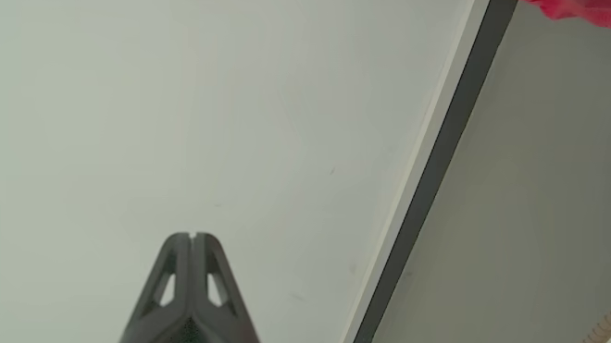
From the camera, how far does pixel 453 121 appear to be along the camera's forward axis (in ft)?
2.635

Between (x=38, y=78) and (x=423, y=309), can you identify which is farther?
(x=423, y=309)

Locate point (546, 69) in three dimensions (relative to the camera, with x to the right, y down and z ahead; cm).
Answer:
(30.9, -13.1, 68.7)

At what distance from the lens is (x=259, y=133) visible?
0.724m

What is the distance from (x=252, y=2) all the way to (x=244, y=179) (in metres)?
0.270

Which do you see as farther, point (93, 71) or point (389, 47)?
point (389, 47)

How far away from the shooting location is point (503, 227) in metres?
0.723

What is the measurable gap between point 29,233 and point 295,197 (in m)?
0.463

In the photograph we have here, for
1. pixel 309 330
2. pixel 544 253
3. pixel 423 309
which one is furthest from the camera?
pixel 309 330

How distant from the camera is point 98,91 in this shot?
0.625 m

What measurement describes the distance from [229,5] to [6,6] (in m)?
0.293

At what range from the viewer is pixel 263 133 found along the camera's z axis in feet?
2.381

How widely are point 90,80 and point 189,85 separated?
142 millimetres

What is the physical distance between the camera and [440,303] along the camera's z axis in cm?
82.8

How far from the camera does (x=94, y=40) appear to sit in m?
0.594

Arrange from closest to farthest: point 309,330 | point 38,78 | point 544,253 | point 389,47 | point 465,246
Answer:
point 38,78 → point 544,253 → point 389,47 → point 465,246 → point 309,330

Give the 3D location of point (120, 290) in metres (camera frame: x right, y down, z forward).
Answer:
(-0.342, 0.222, 0.791)

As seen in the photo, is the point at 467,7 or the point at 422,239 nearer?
the point at 467,7

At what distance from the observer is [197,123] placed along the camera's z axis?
2.258 ft

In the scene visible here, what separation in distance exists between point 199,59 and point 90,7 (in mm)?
161

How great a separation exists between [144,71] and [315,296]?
0.545 metres

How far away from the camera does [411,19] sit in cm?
71.1

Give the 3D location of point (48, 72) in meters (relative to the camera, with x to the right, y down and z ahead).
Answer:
(-0.357, -0.144, 0.593)
